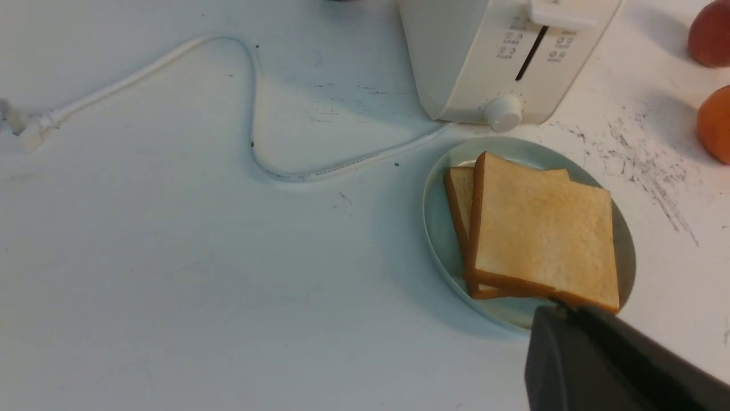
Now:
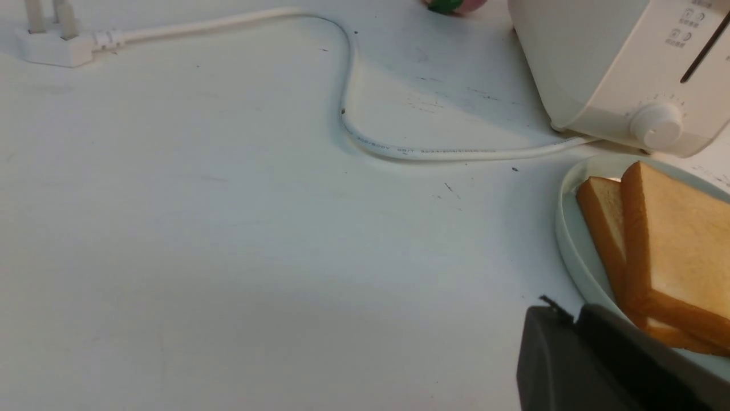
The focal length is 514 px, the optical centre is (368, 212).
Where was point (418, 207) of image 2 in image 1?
[318, 219]
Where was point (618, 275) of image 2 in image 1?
[461, 253]
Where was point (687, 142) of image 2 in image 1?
[533, 118]
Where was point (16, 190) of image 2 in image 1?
[23, 279]
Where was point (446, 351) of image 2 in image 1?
[340, 332]
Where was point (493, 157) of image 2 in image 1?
[378, 159]
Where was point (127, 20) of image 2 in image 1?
[59, 92]
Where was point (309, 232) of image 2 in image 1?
[237, 261]
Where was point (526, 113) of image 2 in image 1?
[408, 104]
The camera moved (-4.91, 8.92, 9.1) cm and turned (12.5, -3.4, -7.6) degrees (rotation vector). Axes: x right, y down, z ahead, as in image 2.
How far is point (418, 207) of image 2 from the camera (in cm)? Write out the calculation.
Match in image 1: (318, 219)
Lens distortion: small
Without the rotation = (318, 219) rotated by (-12.5, 3.4, 7.6) degrees = (340, 328)
Shift in y = 328 - 207 = 121 px
Pixels from centre = 328 - 212 = 116 px
Depth = (focal length * move down - pixels from centre * move ahead) / shift = (514 * 8.92 - 116 * 9.1) / 121 = (4584.88 - 1055.6) / 121 = 3529.28 / 121 = 29.2 cm
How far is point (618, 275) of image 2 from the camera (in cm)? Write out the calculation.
Match in image 1: (461, 253)
Lens distortion: small
Without the rotation = (461, 253) rotated by (-12.5, 3.4, 7.6) degrees = (484, 386)
Shift in x = 484 - 618 = -134 px
Pixels from centre = 484 - 368 = 116 px
Depth = (focal length * move right - pixels from centre * move ahead) / shift = (514 * (-4.91) - 116 * 9.1) / (-134) = (-2523.74 - 1055.6) / (-134) = -3579.34 / (-134) = 26.7 cm
